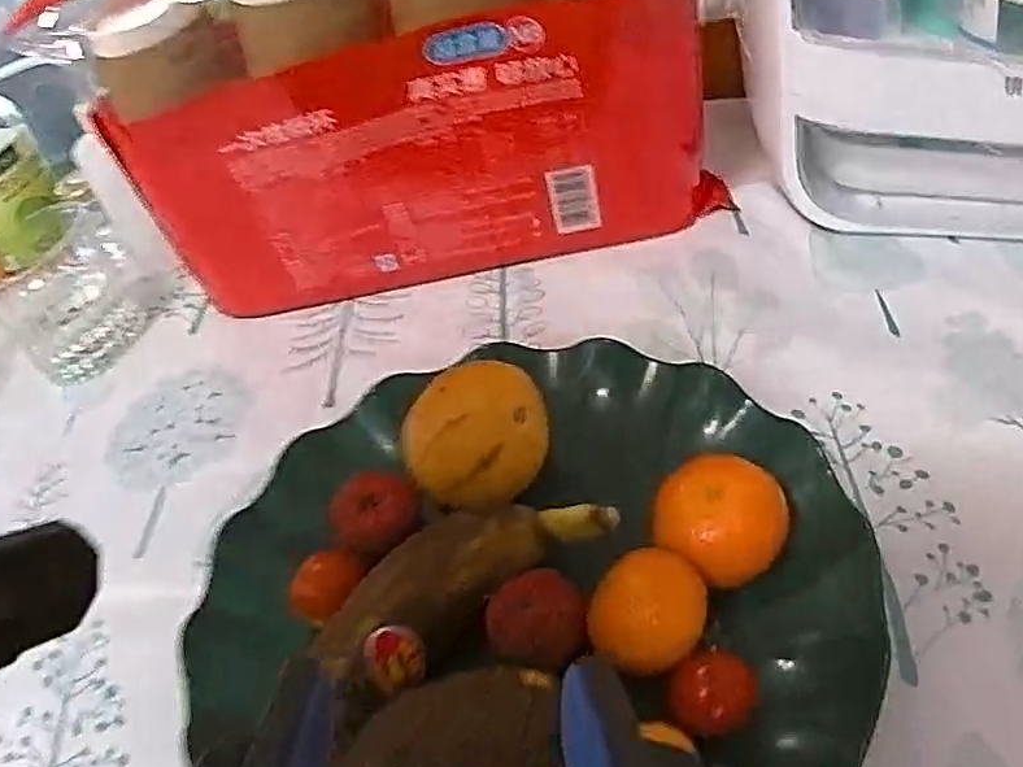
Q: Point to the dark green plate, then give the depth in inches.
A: (806, 488), 10 in
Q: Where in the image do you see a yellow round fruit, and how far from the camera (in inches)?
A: (474, 434), 11 in
